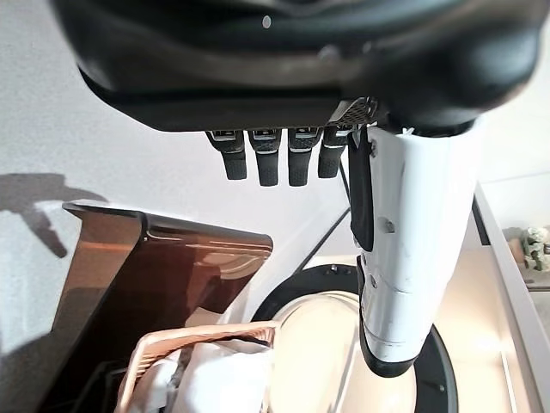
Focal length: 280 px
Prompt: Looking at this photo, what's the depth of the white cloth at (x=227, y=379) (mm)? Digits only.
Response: 324

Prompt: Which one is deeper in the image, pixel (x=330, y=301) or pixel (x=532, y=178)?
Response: pixel (x=532, y=178)

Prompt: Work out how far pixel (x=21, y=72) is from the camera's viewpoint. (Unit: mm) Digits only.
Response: 530

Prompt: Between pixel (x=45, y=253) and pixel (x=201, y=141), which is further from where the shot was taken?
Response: pixel (x=201, y=141)

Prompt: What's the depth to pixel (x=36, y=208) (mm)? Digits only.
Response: 511

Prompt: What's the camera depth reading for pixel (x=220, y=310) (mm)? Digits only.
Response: 605

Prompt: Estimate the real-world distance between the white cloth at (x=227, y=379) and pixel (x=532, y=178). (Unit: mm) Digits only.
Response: 1798

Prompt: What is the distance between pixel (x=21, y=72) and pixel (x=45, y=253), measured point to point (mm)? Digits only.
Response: 353

